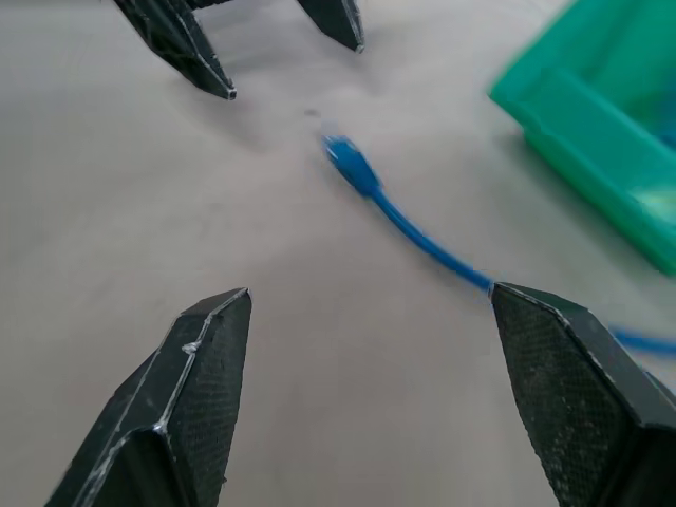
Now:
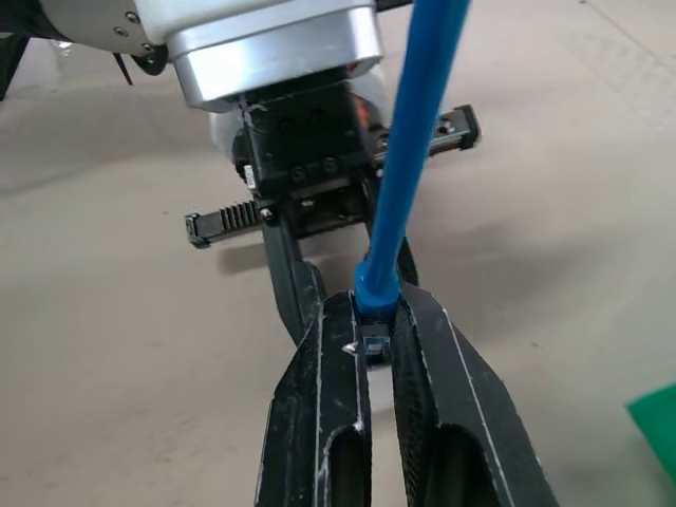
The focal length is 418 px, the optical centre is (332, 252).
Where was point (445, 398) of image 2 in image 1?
on the gripper
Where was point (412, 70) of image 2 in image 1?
out of view
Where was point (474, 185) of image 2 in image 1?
hidden
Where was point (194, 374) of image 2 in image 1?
[189, 154]
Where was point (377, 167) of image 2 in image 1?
out of view
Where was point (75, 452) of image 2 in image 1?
[105, 212]
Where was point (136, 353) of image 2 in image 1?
[132, 149]
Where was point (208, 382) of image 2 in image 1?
[203, 157]
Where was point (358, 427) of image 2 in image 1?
on the gripper
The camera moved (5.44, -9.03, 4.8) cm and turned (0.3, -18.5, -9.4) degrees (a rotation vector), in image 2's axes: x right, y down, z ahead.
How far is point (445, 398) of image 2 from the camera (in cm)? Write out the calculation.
In image 1: it moves with the camera, so can't triangulate
Depth by eye ≈ 6.0 cm
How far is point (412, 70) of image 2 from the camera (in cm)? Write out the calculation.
In image 1: out of view, so can't triangulate
Depth by eye ≈ 5.2 cm
